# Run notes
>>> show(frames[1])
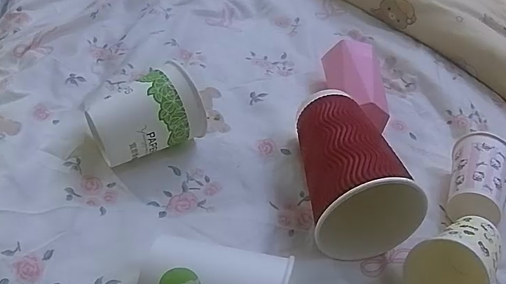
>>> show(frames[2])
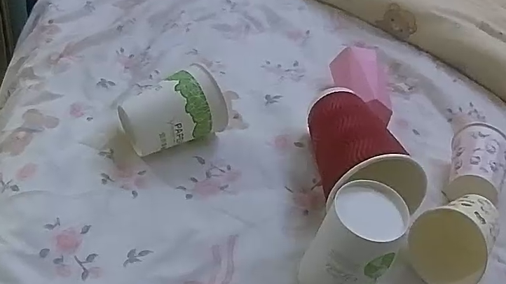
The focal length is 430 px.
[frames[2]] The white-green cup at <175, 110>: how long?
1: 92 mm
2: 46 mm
1: 92 mm
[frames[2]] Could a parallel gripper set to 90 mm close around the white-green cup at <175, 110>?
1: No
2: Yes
2: Yes
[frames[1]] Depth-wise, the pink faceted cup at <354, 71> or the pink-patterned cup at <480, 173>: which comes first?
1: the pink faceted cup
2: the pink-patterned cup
2: the pink-patterned cup
